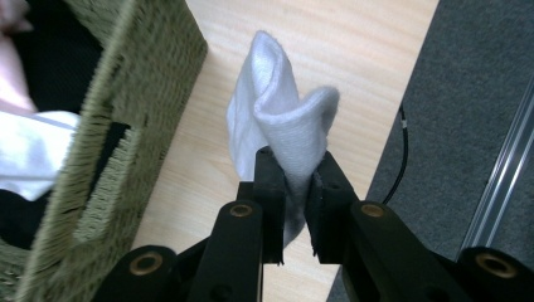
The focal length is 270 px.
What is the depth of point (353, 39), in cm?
24.7
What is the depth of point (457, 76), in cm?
87.5
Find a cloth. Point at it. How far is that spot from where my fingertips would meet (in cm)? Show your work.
Where the fingertips would meet: at (288, 166), depth ≈ 11.2 cm
Cloth: at (35, 135), depth ≈ 21.8 cm
Ahead = object depth - fingertip depth = 21.8 - 11.2 = 10.6 cm
Right of the fingertips ≈ -19.4 cm
Down from the fingertips ≈ -1.9 cm
Straight-line distance = sqrt(ahead^2 + right^2 + down^2) = sqrt(10.6^2 + (-19.4)^2 + (-1.9)^2) = 22.2 cm
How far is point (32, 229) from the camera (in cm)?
23.9
